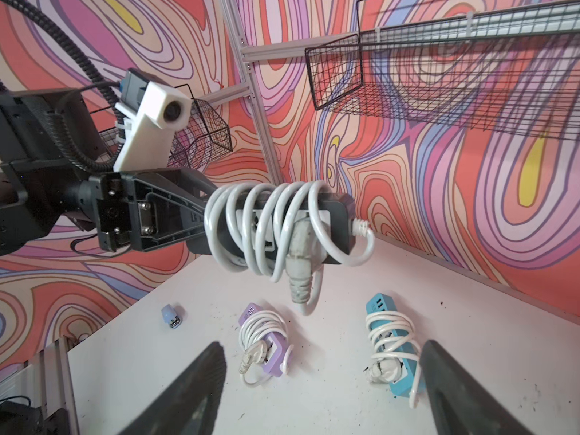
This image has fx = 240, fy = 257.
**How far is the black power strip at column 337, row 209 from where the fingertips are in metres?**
0.105 metres

